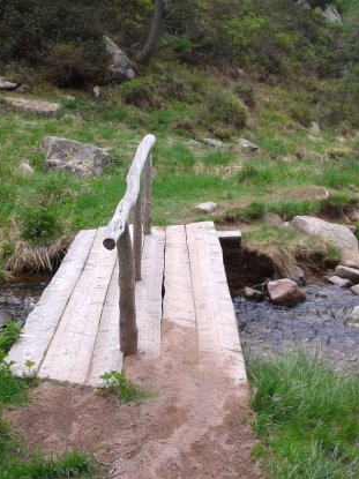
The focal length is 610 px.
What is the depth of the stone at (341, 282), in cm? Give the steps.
Edge pixels: (326, 277), (352, 285)
True span ≈ 37.8 cm
Span in pixels = √((352 − 326)² + (285 − 277)²) = 27 px
Distance from the camera = focal length × true span ÷ span in pixels = 610 × 37.8 ÷ 27 = 854.0 cm
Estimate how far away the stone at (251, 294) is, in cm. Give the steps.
Edge pixels: (241, 291), (264, 297)
True span ≈ 31.5 cm
Span in pixels = √((264 − 241)² + (297 − 291)²) = 24 px
Distance from the camera = focal length × true span ÷ span in pixels = 610 × 31.5 ÷ 24 = 800.6 cm
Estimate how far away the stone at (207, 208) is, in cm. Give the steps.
Edge pixels: (194, 207), (217, 207)
True span ≈ 39.0 cm
Span in pixels = 217 − 194 = 23 px
Distance from the camera = focal length × true span ÷ span in pixels = 610 × 39.0 ÷ 23 = 1034.3 cm
